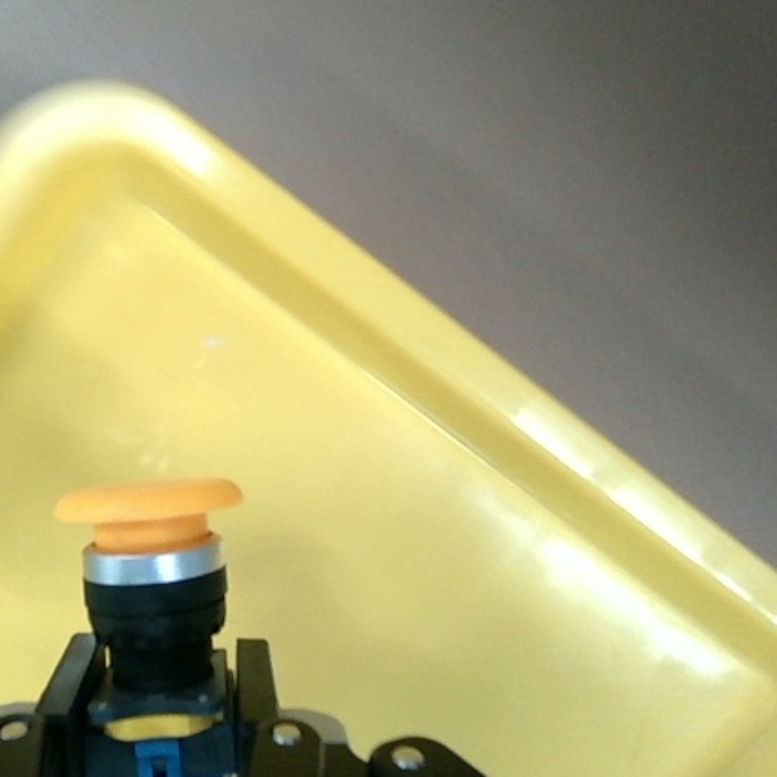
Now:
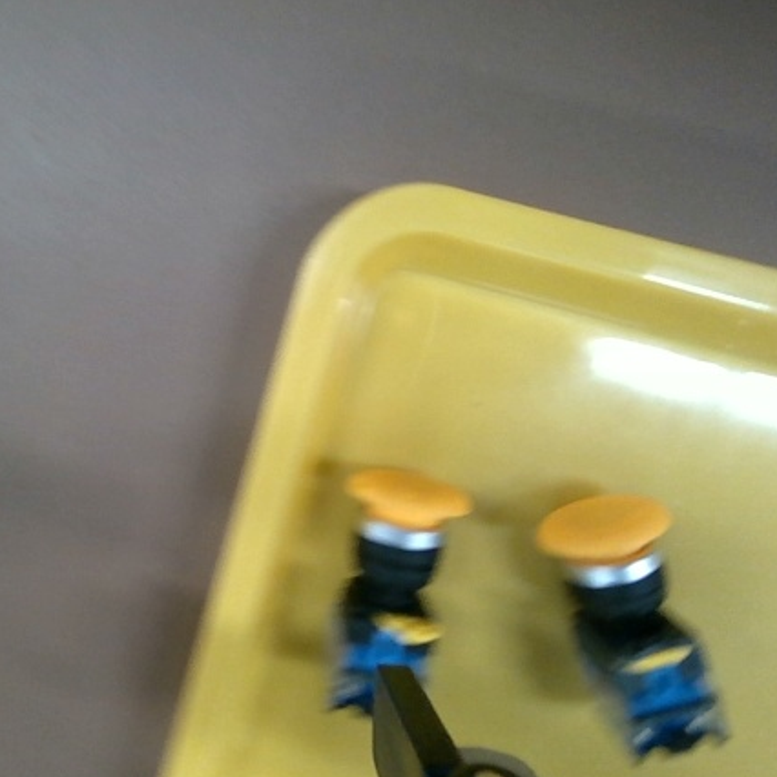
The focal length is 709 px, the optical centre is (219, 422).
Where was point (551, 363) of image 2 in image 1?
[252, 355]
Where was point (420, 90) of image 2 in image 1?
[218, 9]
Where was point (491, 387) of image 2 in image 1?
[184, 356]
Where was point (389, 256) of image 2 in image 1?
[108, 165]
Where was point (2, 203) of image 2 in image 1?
out of view
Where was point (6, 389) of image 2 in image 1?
out of view
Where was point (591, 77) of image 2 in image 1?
[393, 72]
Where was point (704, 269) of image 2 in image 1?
[407, 302]
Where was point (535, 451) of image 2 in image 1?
[206, 440]
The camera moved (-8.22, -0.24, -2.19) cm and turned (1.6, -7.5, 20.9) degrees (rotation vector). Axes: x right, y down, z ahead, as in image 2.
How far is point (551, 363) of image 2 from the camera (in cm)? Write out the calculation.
In image 1: (252, 355)
Lens distortion: small
Corrected for the turn = (252, 355) rotated by (-1.6, 7.5, -20.9) degrees = (321, 350)
Shift in x = 321 - 551 = -230 px
Pixels from centre = 321 - 219 = 102 px
Depth = (focal length × move right - pixels from centre × move ahead) / shift = (709 × (-8.22) - 102 × (-2.19)) / (-230) = (-5827.98 - (-223.38)) / (-230) = -5604.6 / (-230) = 24.4 cm
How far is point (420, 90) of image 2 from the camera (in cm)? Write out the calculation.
In image 1: (218, 9)
Lens distortion: small
Corrected for the turn = (218, 9) rotated by (-1.6, 7.5, -20.9) degrees = (167, 47)
Shift in x = 167 - 420 = -253 px
Pixels from centre = 167 - 219 = -52 px
Depth = (focal length × move right - pixels from centre × move ahead) / shift = (709 × (-8.22) - (-52) × (-2.19)) / (-253) = (-5827.98 - 113.88) / (-253) = -5941.86 / (-253) = 23.5 cm
